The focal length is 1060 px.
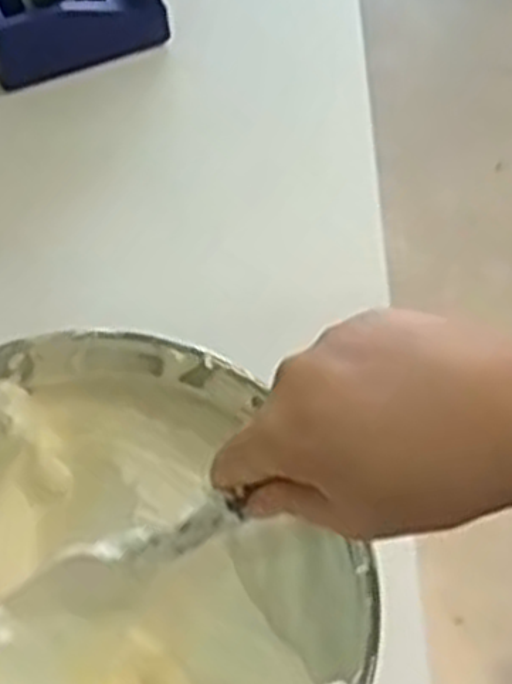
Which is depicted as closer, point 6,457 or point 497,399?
point 497,399

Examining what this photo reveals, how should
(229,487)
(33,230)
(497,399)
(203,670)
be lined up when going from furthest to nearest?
(33,230) → (203,670) → (229,487) → (497,399)

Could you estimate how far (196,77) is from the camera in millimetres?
918

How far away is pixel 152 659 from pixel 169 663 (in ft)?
0.034

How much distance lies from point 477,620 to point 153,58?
2.887ft

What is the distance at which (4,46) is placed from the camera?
0.852 m

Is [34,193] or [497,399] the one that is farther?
[34,193]

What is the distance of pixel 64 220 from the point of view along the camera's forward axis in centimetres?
84.6

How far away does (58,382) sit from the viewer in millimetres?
541

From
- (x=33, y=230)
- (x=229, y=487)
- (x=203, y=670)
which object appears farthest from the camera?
(x=33, y=230)

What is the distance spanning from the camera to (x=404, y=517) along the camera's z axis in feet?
1.232

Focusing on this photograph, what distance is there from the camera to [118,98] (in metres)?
0.893

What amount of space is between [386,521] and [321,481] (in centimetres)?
2.6

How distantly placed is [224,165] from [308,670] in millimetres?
509

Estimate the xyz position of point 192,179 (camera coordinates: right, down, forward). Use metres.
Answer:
(-0.054, -0.136, 0.887)

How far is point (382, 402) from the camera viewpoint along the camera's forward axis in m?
0.367

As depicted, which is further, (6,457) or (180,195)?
(180,195)

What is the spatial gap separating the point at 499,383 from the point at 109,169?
58.1 cm

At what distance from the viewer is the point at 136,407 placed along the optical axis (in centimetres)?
54.3

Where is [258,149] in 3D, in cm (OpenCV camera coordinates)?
(0.2, -16.3, 89.8)

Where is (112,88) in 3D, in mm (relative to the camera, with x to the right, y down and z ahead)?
(-122, -215, 893)

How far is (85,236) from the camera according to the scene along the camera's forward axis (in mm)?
844

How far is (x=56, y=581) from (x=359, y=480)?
0.170m
